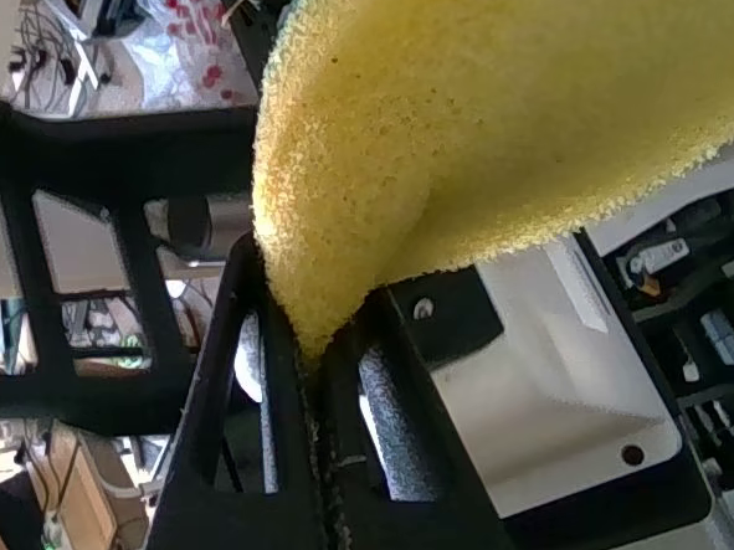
The scene depth at the surface at 195,183 is 9.8 in.
Between the surface at 636,456 and the surface at 666,200, the lens is nearest to the surface at 636,456.
The camera is separated from the surface at 554,503 by 18.6 in.
